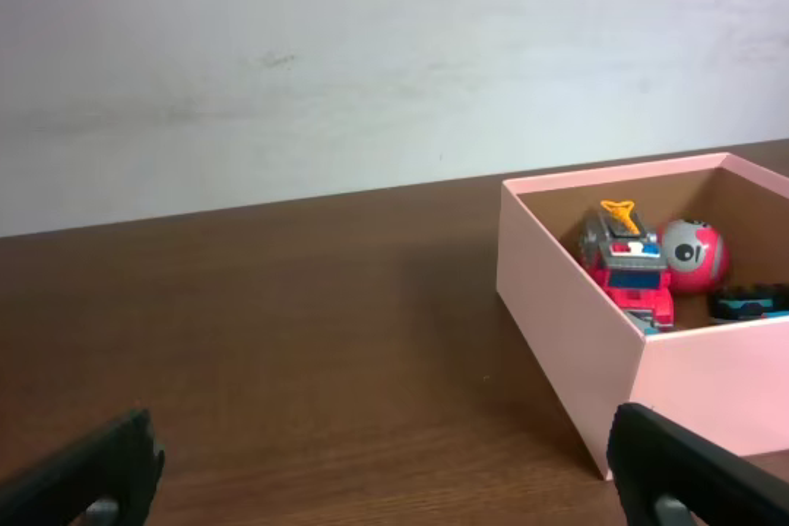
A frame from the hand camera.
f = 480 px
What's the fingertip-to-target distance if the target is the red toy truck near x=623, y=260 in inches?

10.8 in

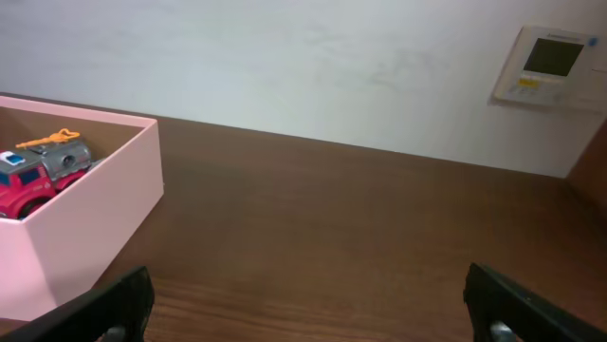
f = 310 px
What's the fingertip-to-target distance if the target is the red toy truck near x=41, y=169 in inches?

13.3 in

